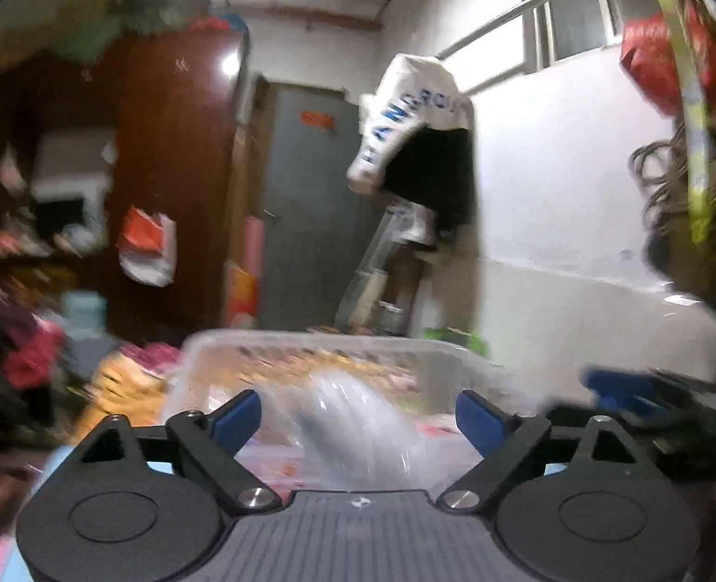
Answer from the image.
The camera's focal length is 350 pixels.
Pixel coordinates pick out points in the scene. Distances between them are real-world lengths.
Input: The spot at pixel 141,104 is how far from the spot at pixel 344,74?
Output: Roughly 1.68 m.
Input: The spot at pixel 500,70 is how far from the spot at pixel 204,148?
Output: Roughly 1.77 m.
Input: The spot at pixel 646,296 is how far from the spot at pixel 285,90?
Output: Roughly 2.61 m.
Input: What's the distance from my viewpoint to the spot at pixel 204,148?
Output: Roughly 1.96 m.
